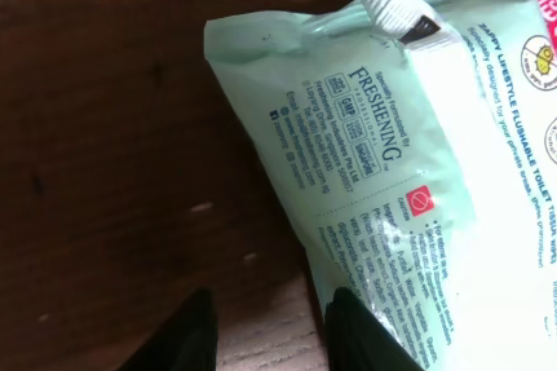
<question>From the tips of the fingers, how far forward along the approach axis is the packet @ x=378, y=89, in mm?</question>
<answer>Around 15 mm</answer>
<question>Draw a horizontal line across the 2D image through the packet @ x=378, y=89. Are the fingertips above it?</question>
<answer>No</answer>
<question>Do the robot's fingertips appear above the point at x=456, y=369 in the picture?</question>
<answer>Yes</answer>
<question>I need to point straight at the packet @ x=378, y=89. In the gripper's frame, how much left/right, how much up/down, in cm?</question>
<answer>Right by 2.4 cm, up by 4.7 cm</answer>
